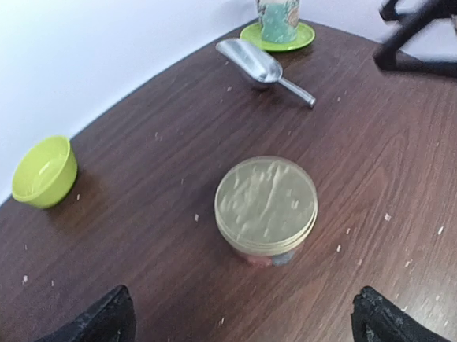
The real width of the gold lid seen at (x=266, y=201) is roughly three inches.
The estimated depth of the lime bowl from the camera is thirteen inches.
